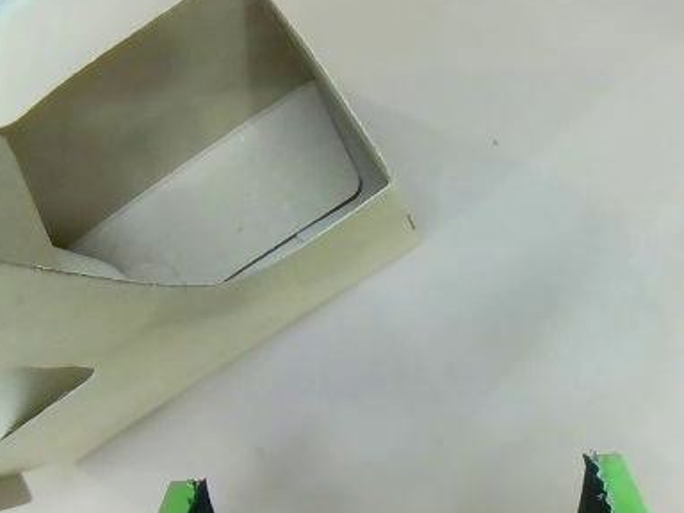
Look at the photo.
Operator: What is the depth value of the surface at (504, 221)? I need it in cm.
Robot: 23.8
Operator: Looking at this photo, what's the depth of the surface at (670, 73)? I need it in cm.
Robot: 23.5
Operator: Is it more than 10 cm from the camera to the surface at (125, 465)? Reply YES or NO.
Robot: YES
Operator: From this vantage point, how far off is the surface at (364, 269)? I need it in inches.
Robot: 9.2
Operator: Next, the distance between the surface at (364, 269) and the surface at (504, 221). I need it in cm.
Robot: 5.6
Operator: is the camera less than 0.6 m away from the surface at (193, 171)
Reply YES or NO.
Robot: YES
